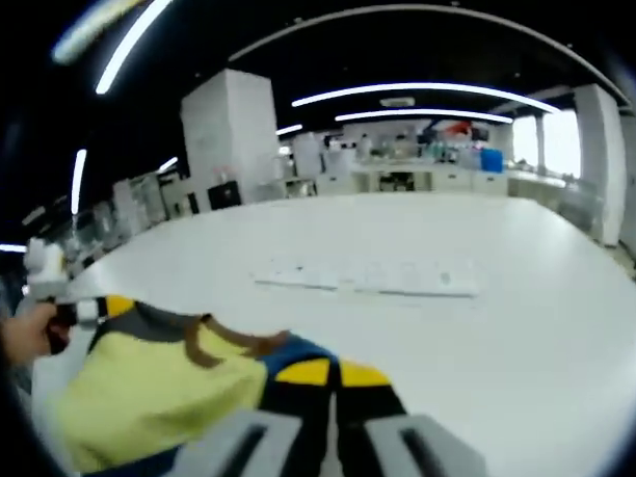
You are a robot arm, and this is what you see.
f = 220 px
- Does the spot at pixel (381, 106) lie farther from the camera than the spot at pixel (184, 400)? True or false?
= True.
- Can you tell how far the spot at pixel (197, 243) is from the camera? In meters, please. Number only.
= 0.59
- Which of these is closer to the viewer: the spot at pixel (418, 204) or the spot at pixel (228, 96)?
= spot at pixel (418, 204)
- What distance is the spot at pixel (254, 85) from the camera at? In meters, please. Number only.
= 2.52
- I'm wondering how far the spot at pixel (184, 400) is from the spot at pixel (254, 85). In meters, please. Number only.
= 3.48
- I'd like the distance from the camera to the spot at pixel (274, 148). In meters, please. Number only.
= 3.05
